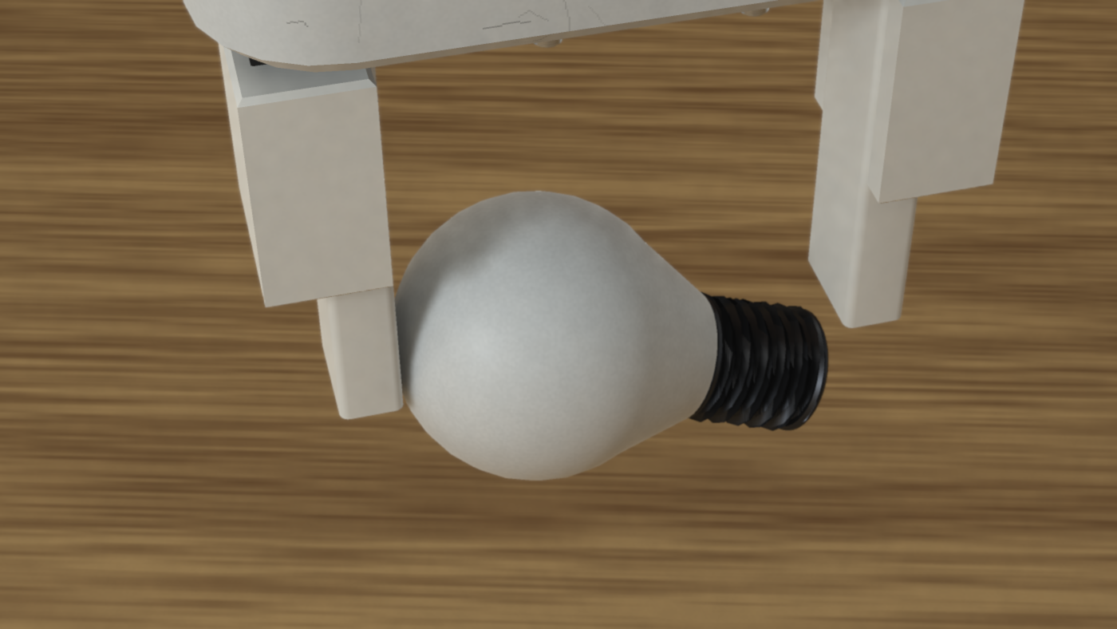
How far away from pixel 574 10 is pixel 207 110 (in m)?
0.396

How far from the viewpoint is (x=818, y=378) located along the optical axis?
1.288 ft

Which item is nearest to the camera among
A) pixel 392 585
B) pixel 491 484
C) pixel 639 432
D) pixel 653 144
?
pixel 639 432

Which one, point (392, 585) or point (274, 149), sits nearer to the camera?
point (274, 149)

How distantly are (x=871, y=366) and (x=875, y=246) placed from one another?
0.591 ft

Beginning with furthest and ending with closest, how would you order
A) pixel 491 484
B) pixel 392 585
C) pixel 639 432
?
pixel 491 484 > pixel 392 585 > pixel 639 432

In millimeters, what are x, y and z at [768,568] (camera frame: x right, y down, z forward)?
(50, 60, 473)

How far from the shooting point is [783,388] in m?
0.390

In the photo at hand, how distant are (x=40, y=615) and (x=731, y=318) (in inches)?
7.07

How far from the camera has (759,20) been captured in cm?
74.6

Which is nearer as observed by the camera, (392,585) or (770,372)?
(770,372)

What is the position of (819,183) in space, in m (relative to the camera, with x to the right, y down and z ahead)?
(0.050, -0.025, 0.384)

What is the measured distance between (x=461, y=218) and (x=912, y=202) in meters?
0.083

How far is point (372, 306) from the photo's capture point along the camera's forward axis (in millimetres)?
350

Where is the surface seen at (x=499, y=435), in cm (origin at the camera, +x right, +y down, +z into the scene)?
(-1.1, 2.2, 36.0)

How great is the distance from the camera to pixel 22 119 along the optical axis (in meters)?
0.672

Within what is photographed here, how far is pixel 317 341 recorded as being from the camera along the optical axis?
0.556m

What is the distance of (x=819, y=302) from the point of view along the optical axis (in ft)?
1.888

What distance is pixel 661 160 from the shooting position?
64.9 cm

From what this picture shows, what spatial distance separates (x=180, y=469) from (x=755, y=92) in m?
0.275

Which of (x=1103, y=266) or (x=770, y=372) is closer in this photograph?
(x=770, y=372)

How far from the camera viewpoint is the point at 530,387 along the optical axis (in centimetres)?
35.4

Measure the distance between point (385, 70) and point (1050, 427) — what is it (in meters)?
0.289
